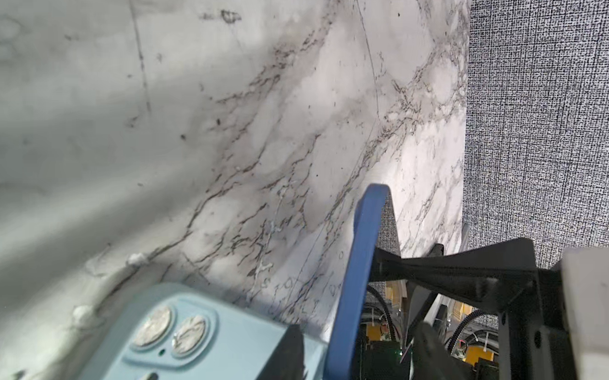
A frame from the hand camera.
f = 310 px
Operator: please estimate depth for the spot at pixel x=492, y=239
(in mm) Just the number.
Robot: 619
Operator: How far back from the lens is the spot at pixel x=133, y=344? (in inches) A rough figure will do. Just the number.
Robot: 5
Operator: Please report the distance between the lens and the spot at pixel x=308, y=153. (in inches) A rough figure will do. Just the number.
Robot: 7
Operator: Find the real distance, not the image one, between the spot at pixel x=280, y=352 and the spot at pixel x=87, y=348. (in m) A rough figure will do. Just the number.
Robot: 0.07
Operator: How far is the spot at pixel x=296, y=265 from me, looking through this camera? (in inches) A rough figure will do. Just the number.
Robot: 7
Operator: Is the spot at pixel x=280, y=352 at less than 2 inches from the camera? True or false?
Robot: False
